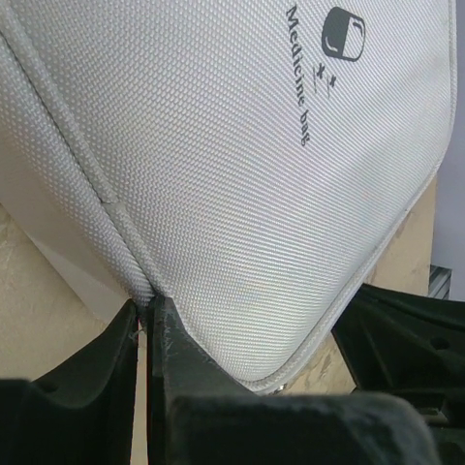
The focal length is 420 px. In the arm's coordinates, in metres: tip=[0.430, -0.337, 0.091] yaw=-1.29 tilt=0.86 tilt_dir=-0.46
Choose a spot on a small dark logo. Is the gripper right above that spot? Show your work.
Small dark logo: at (342, 36)
Spot straight below the gripper: (56, 255)
Offset right in the picture ≈ 0.085 m
Offset up in the picture ≈ 0.099 m
Picture right, in the arm's axes = (cos(yaw), sin(yaw)) = (cos(-1.29), sin(-1.29)) = (0.277, -0.961)
Picture up, in the arm's axes = (-sin(yaw), cos(yaw)) = (0.961, 0.277)
Move = offset right × picture right + offset up × picture up = 0.085 × (0.277, -0.961) + 0.099 × (0.961, 0.277) = (0.119, -0.054) m
Target = tip + move = (0.430, -0.337) + (0.119, -0.054) = (0.549, -0.391) m
Distance to move = √(0.119² + (-0.054)²) = 0.131 m
Lined up (within 0.02 m)? 0.131 ≥ 0.02, so no
